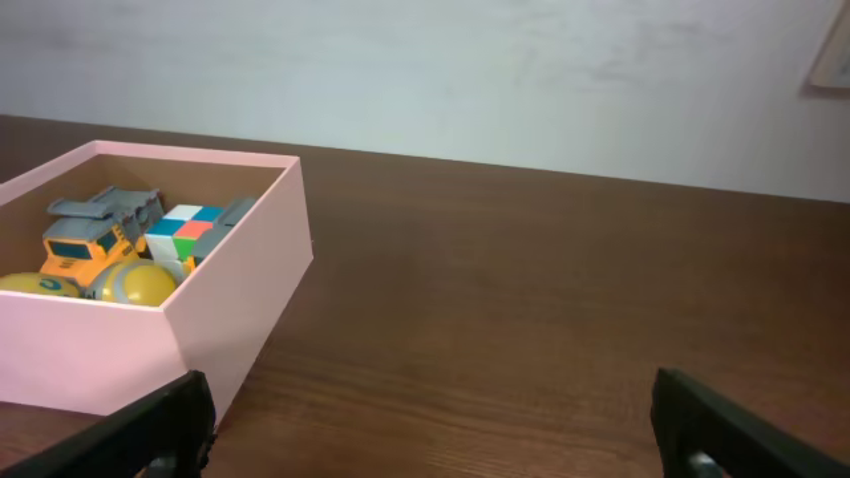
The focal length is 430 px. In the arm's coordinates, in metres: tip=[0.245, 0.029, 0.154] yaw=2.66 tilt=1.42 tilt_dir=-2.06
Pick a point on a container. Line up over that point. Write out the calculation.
Container: at (108, 352)
Going straight down, the gripper lands: below the image
Offset right in the image ~ -0.164 m
Offset up in the image ~ 0.096 m
Image right, in the arm's axes = (cos(yaw), sin(yaw)) = (cos(2.66), sin(2.66)) = (-0.886, 0.463)
Image up, in the arm's axes = (-sin(yaw), cos(yaw)) = (-0.463, -0.886)
Move = offset right * image right + offset up * image up = -0.164 * (-0.886, 0.463) + 0.096 * (-0.463, -0.886) = (0.101, -0.161) m
New position = tip + move = (0.245, 0.029) + (0.101, -0.161) = (0.346, -0.132) m
Length of the move = sqrt(0.101**2 + (-0.161)**2) = 0.190 m
Already lined up (within 0.02 m)? 0.190 >= 0.02, so no
